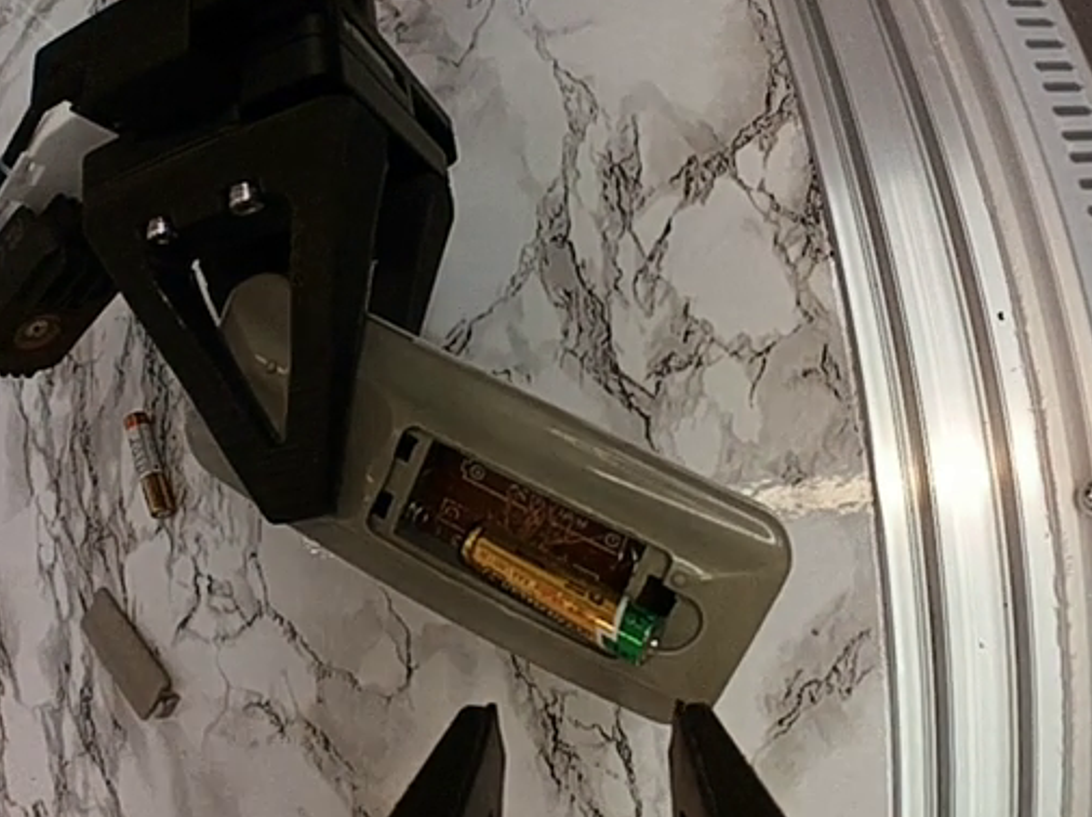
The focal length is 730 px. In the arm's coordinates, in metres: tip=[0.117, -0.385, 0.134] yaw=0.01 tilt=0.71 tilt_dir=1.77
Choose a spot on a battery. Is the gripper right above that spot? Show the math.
Battery: at (600, 614)
Where the gripper would land: (620, 690)
Gap right in the picture ≈ -0.002 m
Gap up in the picture ≈ 0.016 m
Picture right, in the arm's axes = (cos(yaw), sin(yaw)) = (cos(0.01), sin(0.01)) = (1.000, 0.010)
Picture up, in the arm's axes = (-sin(yaw), cos(yaw)) = (-0.010, 1.000)
Move = gap right × picture right + gap up × picture up = -0.002 × (1.000, 0.010) + 0.016 × (-0.010, 1.000) = (-0.002, 0.016) m
Target = tip + move = (0.117, -0.385) + (-0.002, 0.016) = (0.115, -0.369) m
Distance to move = √((-0.002)² + 0.016²) = 0.016 m
Lined up (within 0.02 m)? 0.016 < 0.02, so yes
